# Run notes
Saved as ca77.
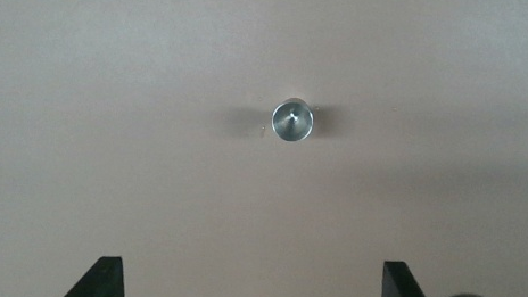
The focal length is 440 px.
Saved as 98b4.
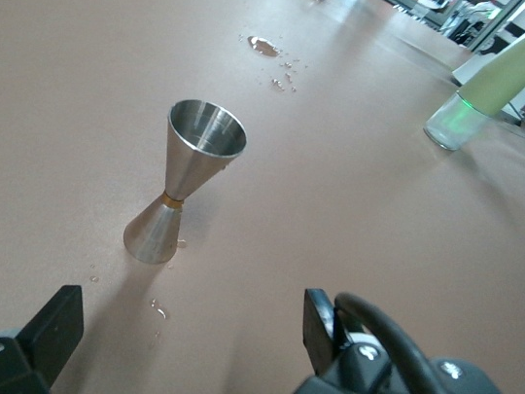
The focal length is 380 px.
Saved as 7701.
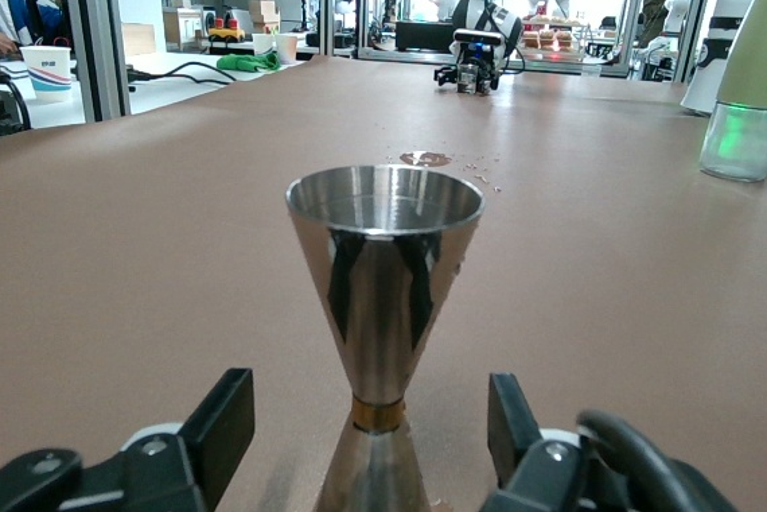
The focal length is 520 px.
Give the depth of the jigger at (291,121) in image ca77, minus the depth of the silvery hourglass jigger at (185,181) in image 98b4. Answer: 0.330 m
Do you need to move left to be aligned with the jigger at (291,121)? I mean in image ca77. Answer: no
